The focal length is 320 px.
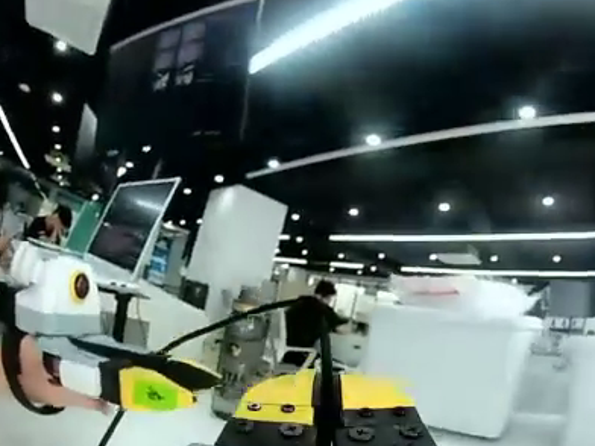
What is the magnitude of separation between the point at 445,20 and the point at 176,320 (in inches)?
111.08

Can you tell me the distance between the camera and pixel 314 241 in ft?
19.60

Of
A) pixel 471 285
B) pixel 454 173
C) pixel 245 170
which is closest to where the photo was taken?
pixel 471 285

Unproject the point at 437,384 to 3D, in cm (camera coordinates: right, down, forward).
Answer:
(28.7, 34.7, 57.2)

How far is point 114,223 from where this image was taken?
0.74 meters

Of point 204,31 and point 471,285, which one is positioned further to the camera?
point 204,31

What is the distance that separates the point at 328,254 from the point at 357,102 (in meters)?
3.39

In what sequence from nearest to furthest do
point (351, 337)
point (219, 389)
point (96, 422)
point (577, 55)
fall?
point (96, 422)
point (219, 389)
point (577, 55)
point (351, 337)

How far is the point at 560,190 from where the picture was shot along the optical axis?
3010mm

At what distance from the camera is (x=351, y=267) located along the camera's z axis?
5.90 meters

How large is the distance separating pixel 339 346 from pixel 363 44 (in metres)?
2.58

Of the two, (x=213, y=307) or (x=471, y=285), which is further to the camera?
(x=213, y=307)

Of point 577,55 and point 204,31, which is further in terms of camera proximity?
point 577,55

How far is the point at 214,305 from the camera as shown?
14.372 ft

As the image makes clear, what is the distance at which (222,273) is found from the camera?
4556 mm

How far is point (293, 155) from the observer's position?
4.35 metres

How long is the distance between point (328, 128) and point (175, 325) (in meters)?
2.68

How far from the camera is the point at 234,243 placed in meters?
4.81

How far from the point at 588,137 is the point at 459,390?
3.18 meters

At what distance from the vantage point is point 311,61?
2684 millimetres

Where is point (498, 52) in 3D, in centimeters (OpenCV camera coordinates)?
(150.1, -132.7, 185.3)

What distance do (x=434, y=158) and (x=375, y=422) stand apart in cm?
384.7

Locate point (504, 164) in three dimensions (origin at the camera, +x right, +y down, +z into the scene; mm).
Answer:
(2347, -673, 3079)
